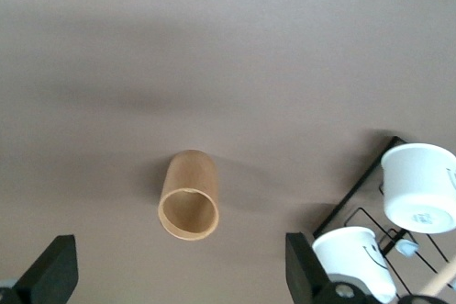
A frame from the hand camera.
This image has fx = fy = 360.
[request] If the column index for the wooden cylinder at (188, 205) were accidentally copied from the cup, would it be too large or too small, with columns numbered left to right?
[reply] too large
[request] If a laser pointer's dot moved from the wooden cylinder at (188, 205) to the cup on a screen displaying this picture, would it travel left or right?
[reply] right
